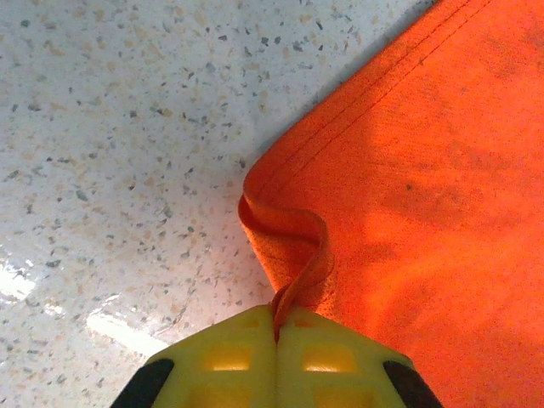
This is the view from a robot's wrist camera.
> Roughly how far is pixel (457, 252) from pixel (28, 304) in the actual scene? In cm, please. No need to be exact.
Roughly 18 centimeters in a straight line.
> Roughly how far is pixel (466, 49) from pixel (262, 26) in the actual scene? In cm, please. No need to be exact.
Roughly 9 centimeters in a straight line.
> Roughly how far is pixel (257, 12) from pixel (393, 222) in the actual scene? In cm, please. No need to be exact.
Roughly 10 centimeters in a straight line.
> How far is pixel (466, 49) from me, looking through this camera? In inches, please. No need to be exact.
I'd estimate 5 inches.
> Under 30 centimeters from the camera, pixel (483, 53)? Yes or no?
yes
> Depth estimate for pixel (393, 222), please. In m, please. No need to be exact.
Roughly 0.14 meters.
